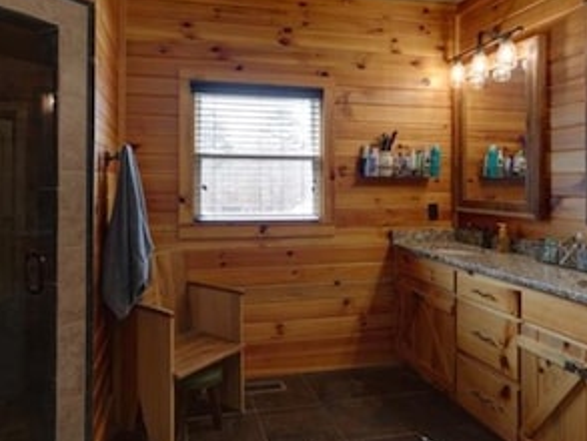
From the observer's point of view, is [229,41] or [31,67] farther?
[229,41]

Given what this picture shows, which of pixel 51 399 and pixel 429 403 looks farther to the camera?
pixel 429 403

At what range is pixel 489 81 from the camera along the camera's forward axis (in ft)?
10.8

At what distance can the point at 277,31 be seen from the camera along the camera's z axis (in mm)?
3218

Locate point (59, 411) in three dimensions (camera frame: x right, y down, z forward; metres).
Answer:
(-1.01, 0.80, 2.05)

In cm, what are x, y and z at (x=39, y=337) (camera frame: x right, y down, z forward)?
(-116, 51, 213)

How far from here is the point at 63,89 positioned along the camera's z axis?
1923mm

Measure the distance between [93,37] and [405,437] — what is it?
2.52m

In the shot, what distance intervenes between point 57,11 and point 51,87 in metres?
0.32

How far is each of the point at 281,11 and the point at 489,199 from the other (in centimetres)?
197

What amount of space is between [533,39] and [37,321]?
319cm

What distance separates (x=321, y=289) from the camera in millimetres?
3476

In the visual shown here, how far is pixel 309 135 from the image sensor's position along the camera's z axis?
3399 millimetres

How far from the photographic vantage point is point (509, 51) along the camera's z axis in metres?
3.07

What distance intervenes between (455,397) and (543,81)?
197cm

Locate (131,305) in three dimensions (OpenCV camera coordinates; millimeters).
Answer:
(-819, 406, 2359)

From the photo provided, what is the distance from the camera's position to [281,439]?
8.50 feet

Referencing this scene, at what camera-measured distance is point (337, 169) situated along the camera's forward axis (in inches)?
135

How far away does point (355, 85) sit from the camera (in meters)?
3.41

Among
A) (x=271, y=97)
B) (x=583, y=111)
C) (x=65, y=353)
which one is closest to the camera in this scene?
(x=65, y=353)

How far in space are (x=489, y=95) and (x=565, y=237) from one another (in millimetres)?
1105

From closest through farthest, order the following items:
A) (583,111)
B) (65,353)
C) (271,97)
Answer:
(65,353)
(583,111)
(271,97)
